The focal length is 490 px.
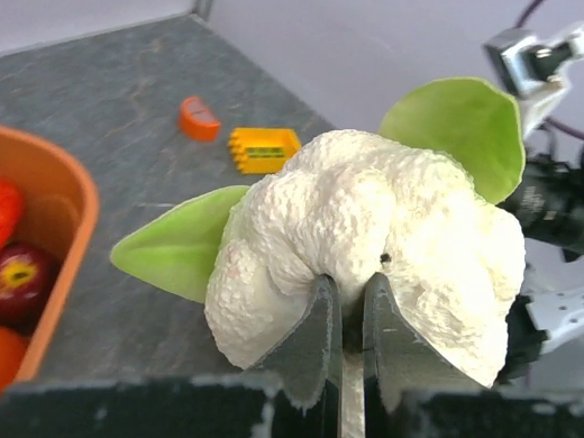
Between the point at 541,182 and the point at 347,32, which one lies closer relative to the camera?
the point at 541,182

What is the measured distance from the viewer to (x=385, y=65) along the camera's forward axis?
2.686ft

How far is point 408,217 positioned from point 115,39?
80.4cm

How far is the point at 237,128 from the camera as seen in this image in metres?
0.74

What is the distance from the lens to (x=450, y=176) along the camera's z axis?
14.5 cm

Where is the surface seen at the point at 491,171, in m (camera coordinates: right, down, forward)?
(0.068, -0.016, 0.157)

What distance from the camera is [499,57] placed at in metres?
0.31

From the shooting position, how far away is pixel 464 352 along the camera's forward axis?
150 mm

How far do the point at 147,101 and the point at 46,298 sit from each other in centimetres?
40.6

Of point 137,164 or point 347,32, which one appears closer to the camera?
point 137,164

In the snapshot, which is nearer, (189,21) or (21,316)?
(21,316)

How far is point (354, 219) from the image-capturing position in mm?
140

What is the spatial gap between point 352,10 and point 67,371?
665 millimetres

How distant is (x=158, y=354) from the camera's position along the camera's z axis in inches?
20.81

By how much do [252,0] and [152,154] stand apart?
402 millimetres

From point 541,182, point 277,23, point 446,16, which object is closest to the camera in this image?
point 541,182

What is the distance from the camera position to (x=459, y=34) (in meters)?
0.72

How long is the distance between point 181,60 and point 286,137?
0.24 meters

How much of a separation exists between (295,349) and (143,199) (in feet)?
1.94

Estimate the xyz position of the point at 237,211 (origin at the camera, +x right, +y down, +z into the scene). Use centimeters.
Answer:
(-1.8, -0.2, 16.9)

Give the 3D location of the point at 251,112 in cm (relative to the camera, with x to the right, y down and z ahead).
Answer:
(-6.5, -17.7, 83.1)

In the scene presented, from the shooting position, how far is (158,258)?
181mm

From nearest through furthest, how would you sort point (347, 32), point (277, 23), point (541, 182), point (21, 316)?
1. point (541, 182)
2. point (21, 316)
3. point (347, 32)
4. point (277, 23)
